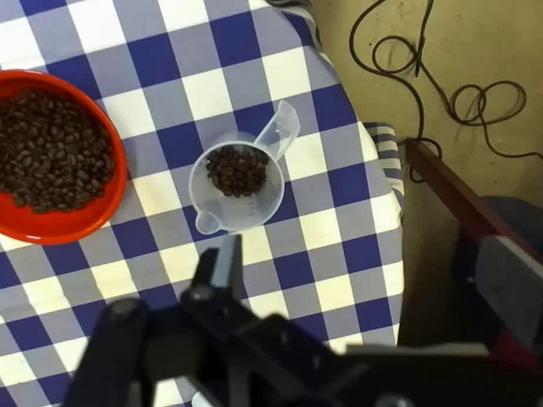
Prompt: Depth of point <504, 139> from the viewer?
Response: 129.0 centimetres

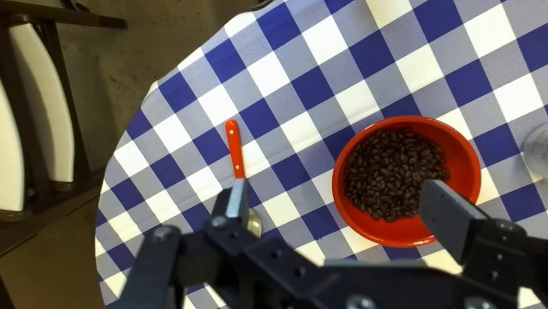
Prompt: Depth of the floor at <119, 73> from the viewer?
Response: 120.6 centimetres

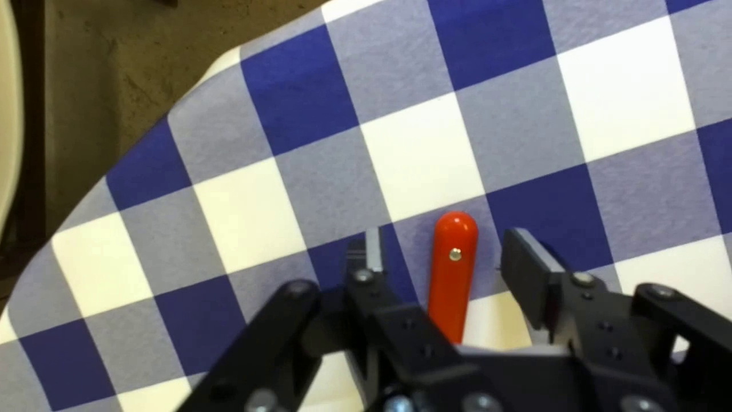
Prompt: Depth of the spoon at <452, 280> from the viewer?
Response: 16.9 centimetres

